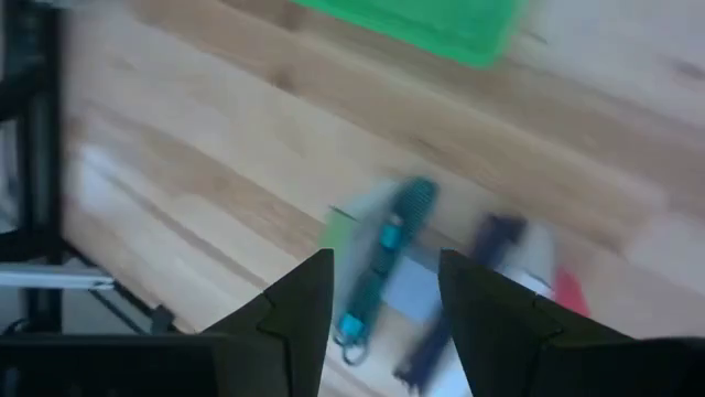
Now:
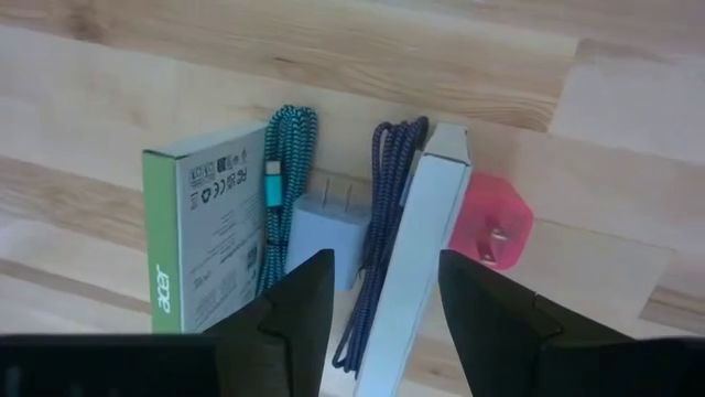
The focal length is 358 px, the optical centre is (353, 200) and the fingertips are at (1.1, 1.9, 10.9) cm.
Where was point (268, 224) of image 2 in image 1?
[379, 258]
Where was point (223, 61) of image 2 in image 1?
[378, 131]
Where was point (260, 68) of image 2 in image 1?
[404, 143]
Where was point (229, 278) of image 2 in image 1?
[342, 291]
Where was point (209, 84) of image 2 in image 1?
[363, 144]
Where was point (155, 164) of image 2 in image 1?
[337, 218]
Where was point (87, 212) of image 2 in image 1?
[238, 202]
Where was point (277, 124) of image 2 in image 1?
[406, 188]
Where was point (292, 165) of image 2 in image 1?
[411, 223]
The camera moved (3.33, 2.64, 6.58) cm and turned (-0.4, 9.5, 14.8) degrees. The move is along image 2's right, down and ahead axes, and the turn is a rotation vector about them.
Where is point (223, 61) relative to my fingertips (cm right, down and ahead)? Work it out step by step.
Match in image 1: (378, 131)
Lens distortion: small
Corrected for the turn = (378, 131) rotated by (0.4, -9.5, -14.8) degrees = (300, 132)
Disparity in x = 300 - 223 = 77 px
Pixels from centre = 300 - 353 = -53 px
Depth = (focal length · move right - pixels from centre · move ahead) / disparity = (358 · 3.33 - (-53) · 6.58) / 77 = (1192.14 - (-348.74)) / 77 = 1540.88 / 77 = 20.0 cm
Right of the camera ≈ -7.4 cm
Down from the camera ≈ -7.9 cm
Offset = (right, down, depth) - fingertips = (-7.4, -7.9, 20.0) - (1.1, 1.9, 10.9) = (-8.5, -9.8, 9.1) cm
Would closing now pinch that exact spot? no
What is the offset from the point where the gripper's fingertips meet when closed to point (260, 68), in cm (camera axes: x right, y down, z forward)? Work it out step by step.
Match in image 1: (404, 143)
Lens distortion: small
Corrected for the turn = (404, 143) rotated by (0.4, -9.5, -14.8) degrees = (329, 137)
Disparity in x = 329 - 260 = 69 px
Pixels from centre = 329 - 353 = -24 px
Depth = (focal length · move right - pixels from centre · move ahead) / disparity = (358 · 3.33 - (-24) · 6.58) / 69 = (1192.14 - (-157.92)) / 69 = 1350.06 / 69 = 19.6 cm
Right of the camera = (x - centre x) · depth / focal length = (260 - 353) · 19.6 / 358 = -5.1 cm
Down from the camera = (y - centre y) · depth / focal length = (68 - 200) · 19.6 / 358 = -7.2 cm
Offset = (right, down, depth) - fingertips = (-5.1, -7.2, 19.6) - (1.1, 1.9, 10.9) = (-6.2, -9.1, 8.7) cm
Would closing now pinch that exact spot? no
